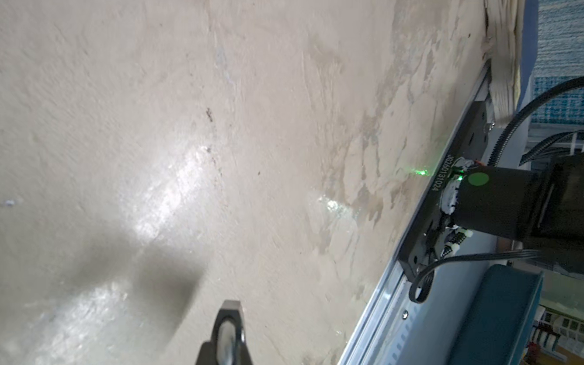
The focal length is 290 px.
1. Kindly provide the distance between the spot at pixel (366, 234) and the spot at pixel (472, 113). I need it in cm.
21.4 cm
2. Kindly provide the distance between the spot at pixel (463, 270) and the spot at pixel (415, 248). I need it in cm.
23.9 cm
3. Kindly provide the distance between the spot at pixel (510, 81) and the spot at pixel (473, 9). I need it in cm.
11.8 cm
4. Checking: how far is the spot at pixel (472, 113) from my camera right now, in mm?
375 mm
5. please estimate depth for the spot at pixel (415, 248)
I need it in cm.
31.2 cm
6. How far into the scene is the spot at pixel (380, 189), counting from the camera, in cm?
25.3 cm
